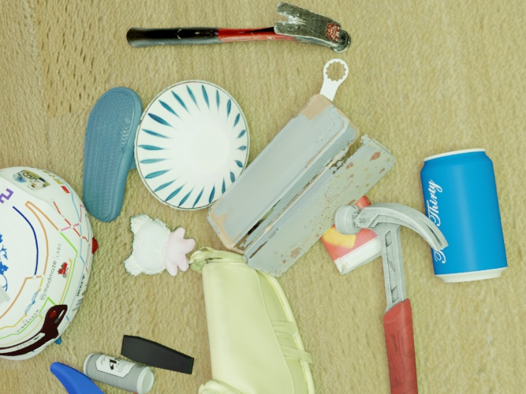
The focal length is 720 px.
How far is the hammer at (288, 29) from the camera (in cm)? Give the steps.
Edges: (128, 29), (349, 34)
Physical size across the view ≈ 29.8 cm
Size in pixels = sqrt((349 - 128)^2 + (34 - 29)^2) = 221 px
Distance = focal length * physical size / size in pixels = 720 * 29.8 / 221 = 97.1 cm
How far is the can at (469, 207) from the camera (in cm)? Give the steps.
Edges: (452, 151), (470, 281)
Physical size across the view ≈ 15.2 cm
Size in pixels = sqrt((470 - 452)^2 + (281 - 151)^2) = 131 px
Distance = focal length * physical size / size in pixels = 720 * 15.2 / 131 = 83.5 cm
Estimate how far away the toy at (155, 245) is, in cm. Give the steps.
Edges: (132, 245), (195, 245)
Physical size across the view ≈ 9.3 cm
Size in pixels = 195 - 132 = 63 px
Distance = focal length * physical size / size in pixels = 720 * 9.3 / 63 = 106.3 cm
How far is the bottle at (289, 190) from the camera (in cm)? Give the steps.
Edges: (330, 134), (244, 247)
Physical size across the view ≈ 19.0 cm
Size in pixels = sqrt((330 - 244)^2 + (247 - 134)^2) = 142 px
Distance = focal length * physical size / size in pixels = 720 * 19.0 / 142 = 96.3 cm
